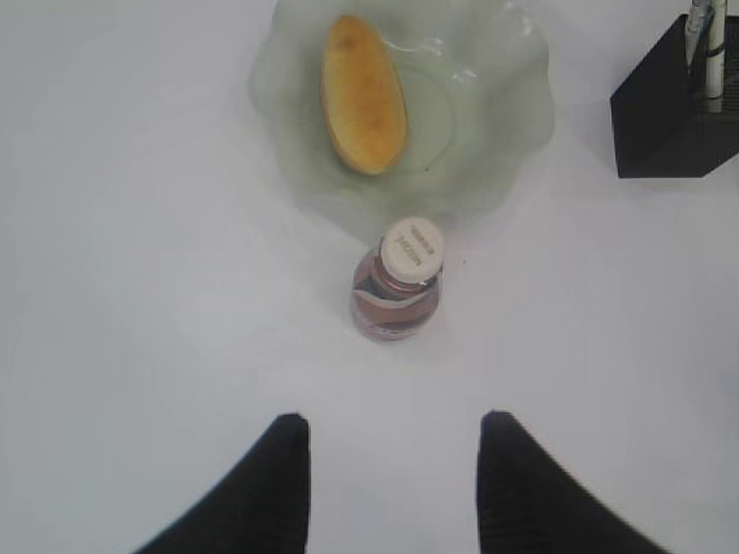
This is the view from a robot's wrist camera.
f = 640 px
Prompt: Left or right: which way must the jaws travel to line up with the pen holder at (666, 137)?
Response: Right.

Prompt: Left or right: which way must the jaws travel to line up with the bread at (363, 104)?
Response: Left.

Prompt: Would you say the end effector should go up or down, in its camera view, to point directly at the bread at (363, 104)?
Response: Up.

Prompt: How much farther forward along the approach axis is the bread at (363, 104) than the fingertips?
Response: Approx. 35.6 centimetres.

